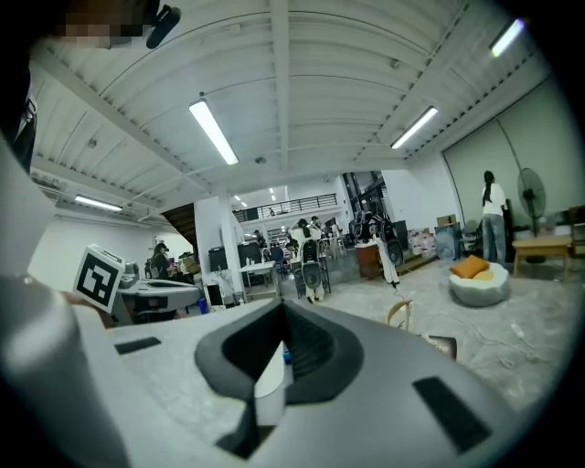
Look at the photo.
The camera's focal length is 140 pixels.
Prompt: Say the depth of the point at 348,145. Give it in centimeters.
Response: about 247 cm

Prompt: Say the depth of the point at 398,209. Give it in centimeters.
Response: about 389 cm

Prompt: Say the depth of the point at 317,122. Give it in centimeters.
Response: about 180 cm

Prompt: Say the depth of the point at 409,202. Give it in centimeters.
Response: about 346 cm

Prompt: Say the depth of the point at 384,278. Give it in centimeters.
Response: about 250 cm

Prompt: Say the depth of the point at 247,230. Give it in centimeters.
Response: about 508 cm

